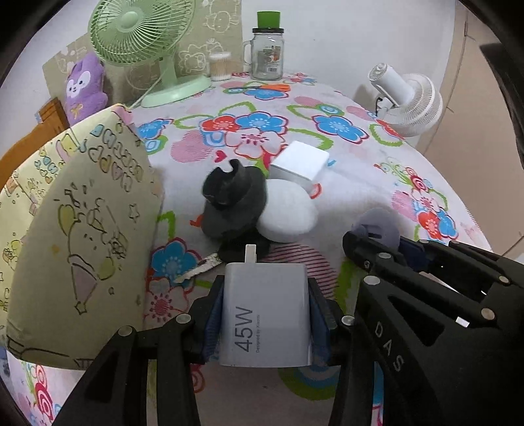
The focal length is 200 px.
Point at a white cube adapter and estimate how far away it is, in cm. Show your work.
Position in the image: (300, 164)
Endpoints: (276, 157), (319, 173)
Size in pixels = √((319 − 276)² + (173 − 157)²) = 46 px
Actual size ≈ 3.8 cm
Depth = focal length × actual size / size in pixels = 200 × 3.8 / 46 = 16.5 cm
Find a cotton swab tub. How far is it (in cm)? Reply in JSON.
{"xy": [219, 66], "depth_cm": 36.5}
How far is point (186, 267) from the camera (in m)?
0.133
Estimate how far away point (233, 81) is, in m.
0.381
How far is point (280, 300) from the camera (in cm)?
9.6
